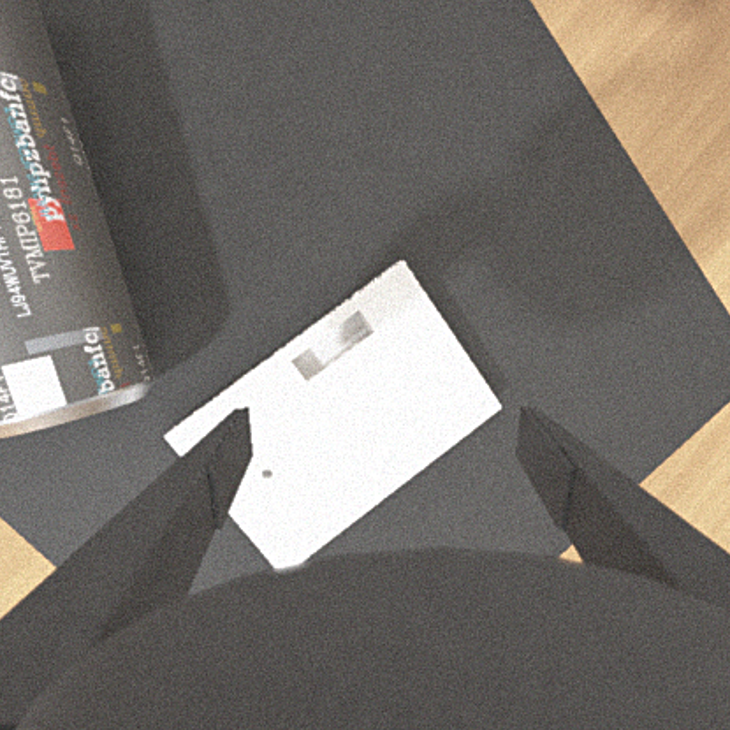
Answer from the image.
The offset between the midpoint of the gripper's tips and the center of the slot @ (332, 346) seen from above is 2.4 cm.
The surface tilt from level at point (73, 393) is 26°.
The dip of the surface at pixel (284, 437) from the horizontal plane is 0°.
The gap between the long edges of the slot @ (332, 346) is 1.0 cm.
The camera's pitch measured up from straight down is 11°.
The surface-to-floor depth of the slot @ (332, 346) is 1.0 cm.
